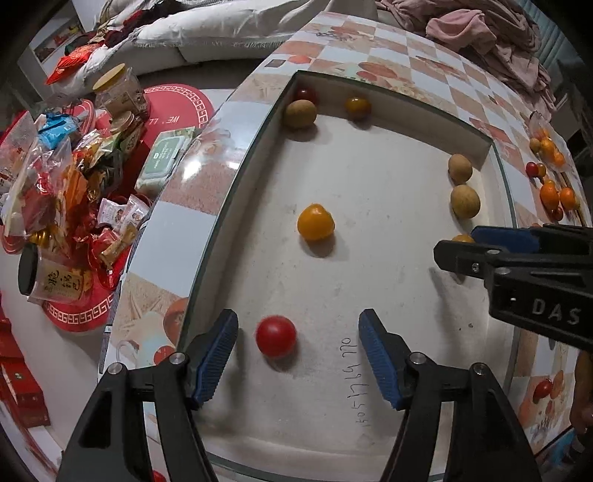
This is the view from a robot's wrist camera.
range to the surface at [295, 299] ... 13 centimetres
range the surface at [274, 165] to the surface at [309, 405] ... 17 centimetres
the surface at [274, 165] minus the surface at [346, 368] depth ... 4 centimetres
real distance the surface at [295, 299] to the surface at [346, 368] ... 5 centimetres
distance from the surface at [348, 262] to the surface at [423, 314] ... 6 centimetres
distance from camera to the surface at [423, 314] ... 13 centimetres
the surface at [309, 405] camera distance ... 11 centimetres
the surface at [348, 262] depth estimate ... 14 centimetres
